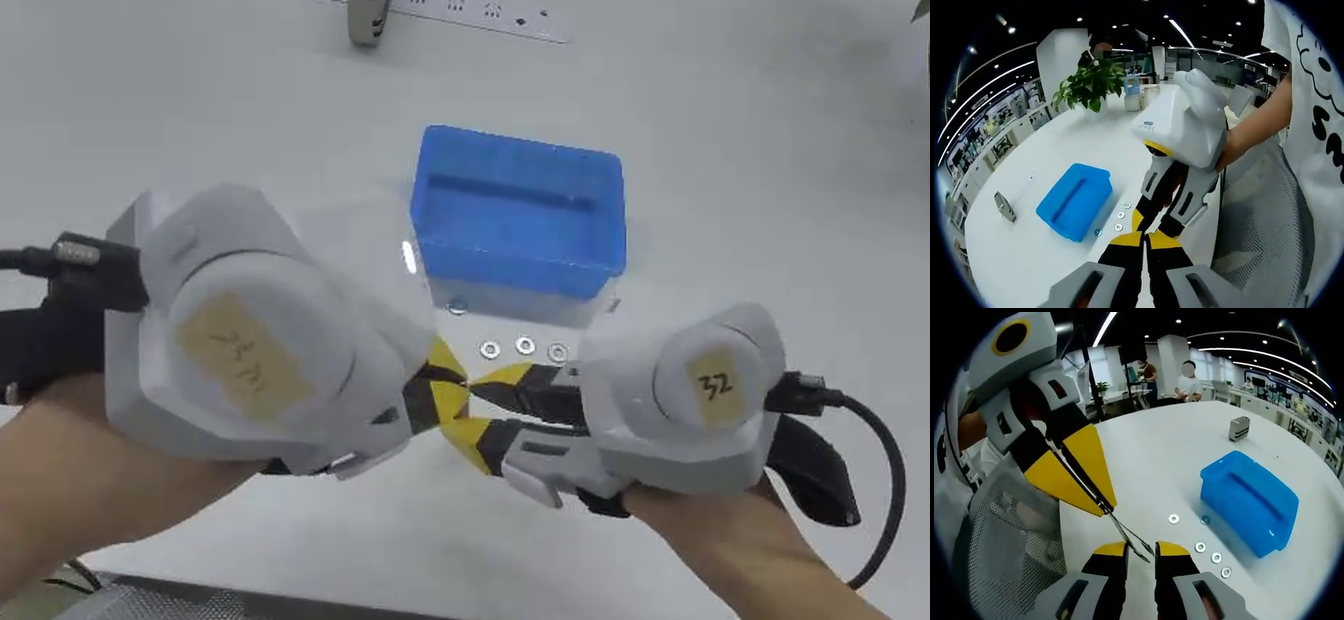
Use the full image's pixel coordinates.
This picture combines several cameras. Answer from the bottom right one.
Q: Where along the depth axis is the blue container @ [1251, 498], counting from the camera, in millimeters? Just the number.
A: 184
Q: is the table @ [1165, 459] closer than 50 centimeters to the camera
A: Yes.
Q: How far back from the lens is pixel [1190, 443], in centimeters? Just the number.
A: 35.2
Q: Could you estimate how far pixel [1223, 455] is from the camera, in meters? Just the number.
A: 0.295
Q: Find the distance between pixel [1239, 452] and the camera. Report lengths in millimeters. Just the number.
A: 207
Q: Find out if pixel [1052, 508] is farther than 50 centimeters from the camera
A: No.
